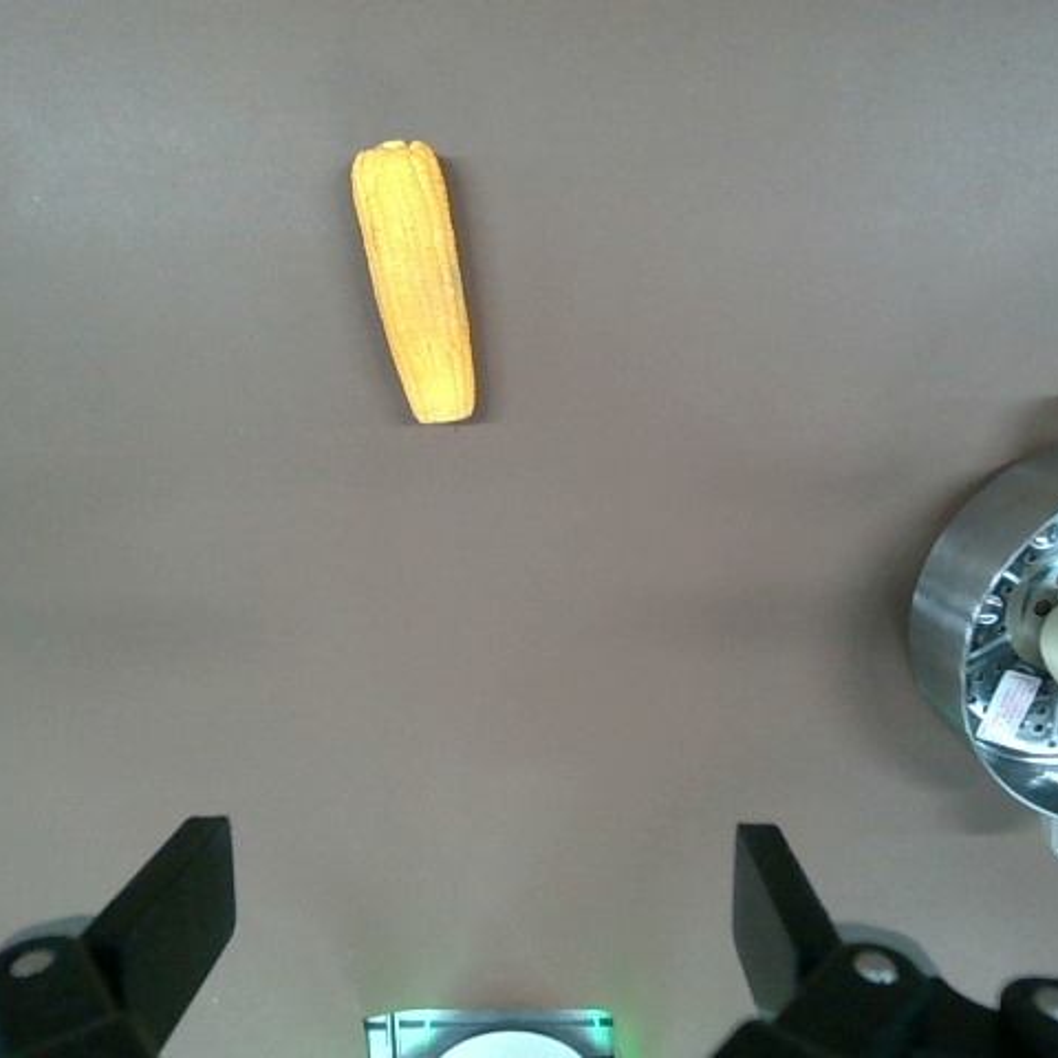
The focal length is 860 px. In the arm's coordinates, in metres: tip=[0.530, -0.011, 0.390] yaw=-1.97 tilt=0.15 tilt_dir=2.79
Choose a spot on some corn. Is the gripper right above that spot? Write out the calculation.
Corn: pixel (397, 181)
Where the gripper would land: (520, 466)
Offset right in the image ~ -0.062 m
Offset up in the image ~ 0.164 m
Image right, in the arm's axes = (cos(yaw), sin(yaw)) = (cos(-1.97), sin(-1.97)) = (-0.389, -0.921)
Image up, in the arm's axes = (-sin(yaw), cos(yaw)) = (0.921, -0.389)
Move = offset right * image right + offset up * image up = -0.062 * (-0.389, -0.921) + 0.164 * (0.921, -0.389) = (0.175, -0.007) m
New position = tip + move = (0.530, -0.011) + (0.175, -0.007) = (0.705, -0.018) m
Distance to move = sqrt(0.175**2 + (-0.007)**2) = 0.175 m
Lined up (within 0.02 m)? 0.175 >= 0.02, so no
